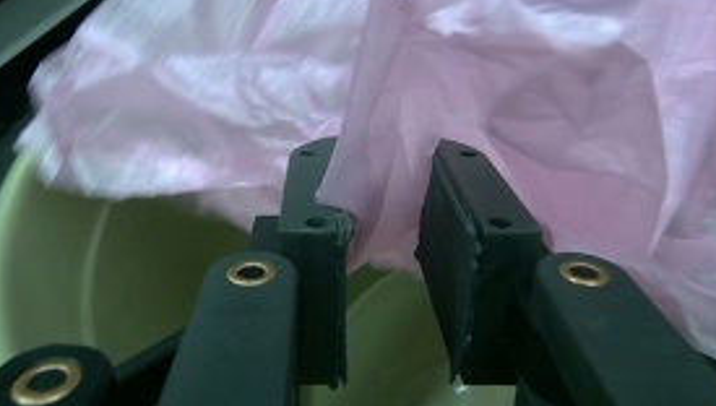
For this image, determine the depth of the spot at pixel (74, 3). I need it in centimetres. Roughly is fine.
177
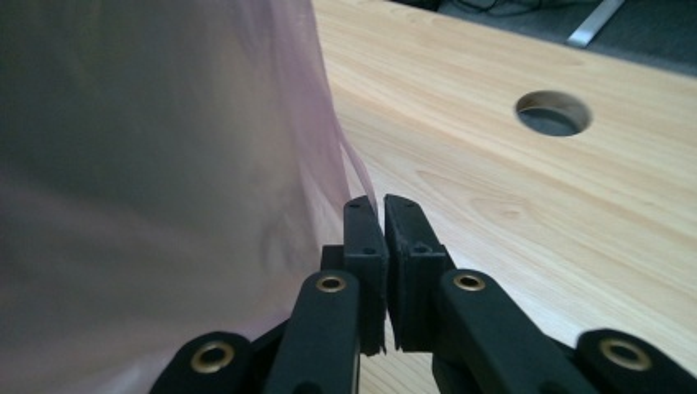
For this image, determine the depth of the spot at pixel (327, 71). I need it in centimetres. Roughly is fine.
31
